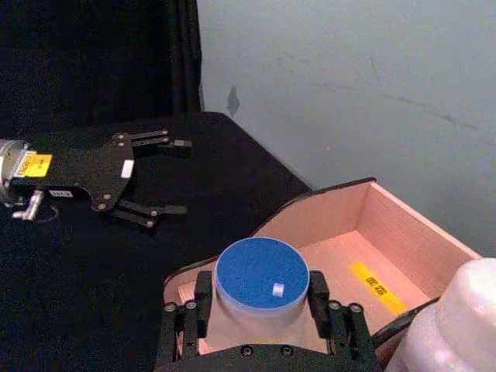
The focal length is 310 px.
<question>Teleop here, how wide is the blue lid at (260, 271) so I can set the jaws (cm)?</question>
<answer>Somewhere near 4.5cm.</answer>
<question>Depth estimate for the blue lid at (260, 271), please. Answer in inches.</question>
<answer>5.9in from the camera.</answer>
